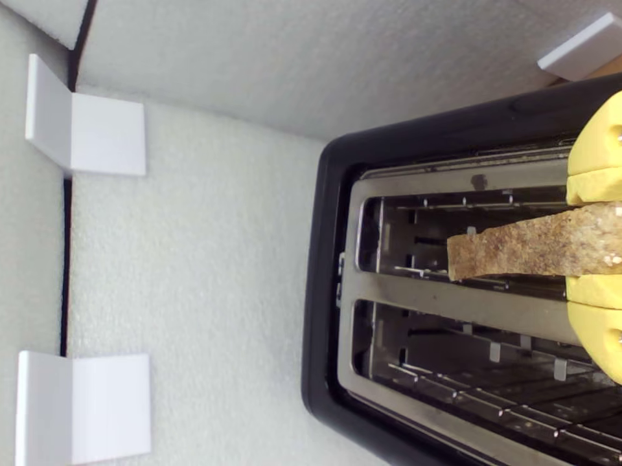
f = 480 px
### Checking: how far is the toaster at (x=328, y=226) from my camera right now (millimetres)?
414

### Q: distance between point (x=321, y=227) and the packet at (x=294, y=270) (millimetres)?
Not in frame.

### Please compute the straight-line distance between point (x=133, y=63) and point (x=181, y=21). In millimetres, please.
74

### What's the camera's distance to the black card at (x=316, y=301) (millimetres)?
No black card in this image.

